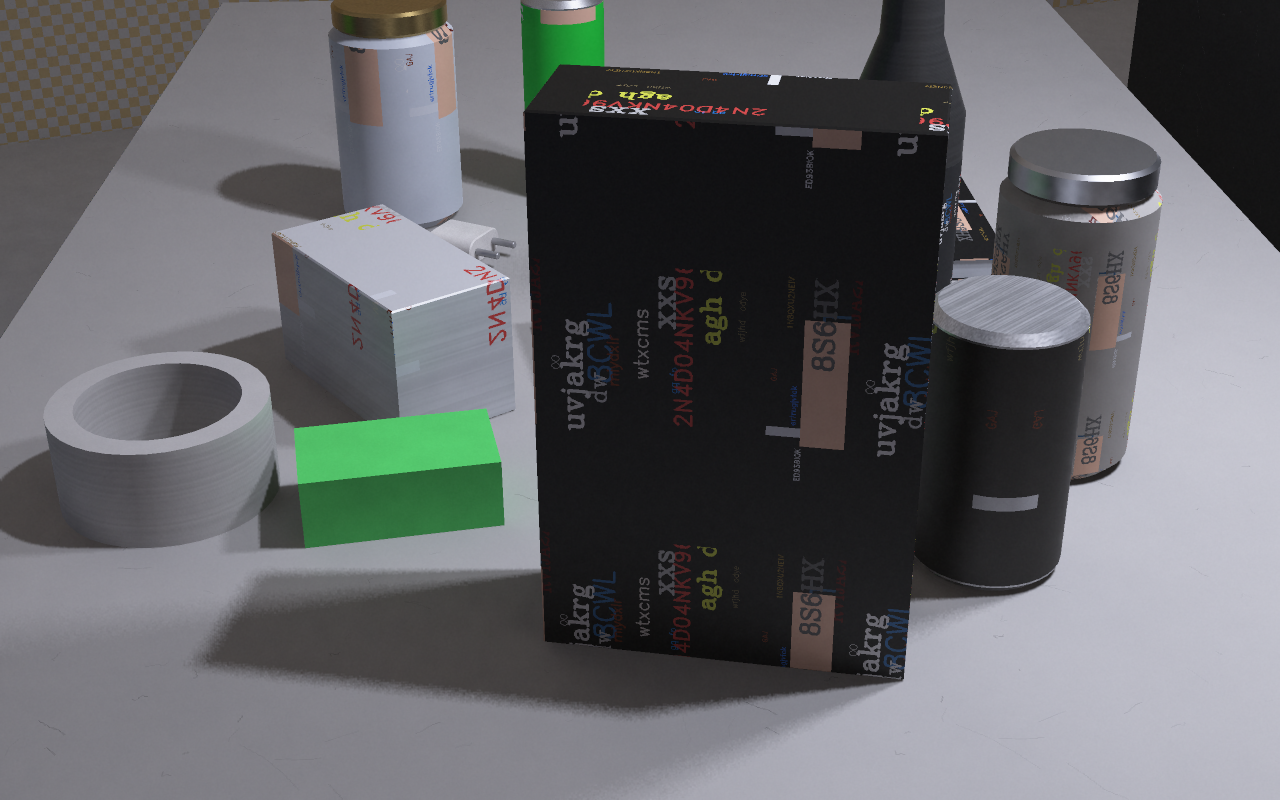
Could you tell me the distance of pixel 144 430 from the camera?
840 mm

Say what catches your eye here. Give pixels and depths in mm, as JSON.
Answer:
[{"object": "box", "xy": [732, 359], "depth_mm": 632}, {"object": "charger", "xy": [472, 238], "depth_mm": 1046}]

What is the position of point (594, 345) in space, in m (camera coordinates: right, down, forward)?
(-0.017, -0.020, 0.640)

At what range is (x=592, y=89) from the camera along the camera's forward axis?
2.042 ft

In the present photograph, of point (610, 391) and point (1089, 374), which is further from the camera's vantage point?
point (1089, 374)

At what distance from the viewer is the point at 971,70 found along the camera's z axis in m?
1.393

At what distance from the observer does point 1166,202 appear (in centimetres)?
113.6

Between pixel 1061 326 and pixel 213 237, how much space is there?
1.969ft

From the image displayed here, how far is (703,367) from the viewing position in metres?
0.636

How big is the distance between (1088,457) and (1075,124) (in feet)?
1.740

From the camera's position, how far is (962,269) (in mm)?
1026

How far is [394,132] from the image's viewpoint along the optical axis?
1.063 metres

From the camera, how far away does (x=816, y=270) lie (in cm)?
61.0

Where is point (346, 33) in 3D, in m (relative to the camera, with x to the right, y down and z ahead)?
(-0.178, -0.222, 1.047)

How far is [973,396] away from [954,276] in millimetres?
343

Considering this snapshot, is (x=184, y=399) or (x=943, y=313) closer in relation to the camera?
(x=943, y=313)

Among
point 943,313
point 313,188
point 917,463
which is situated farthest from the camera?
point 313,188

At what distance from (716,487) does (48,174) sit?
10.283ft
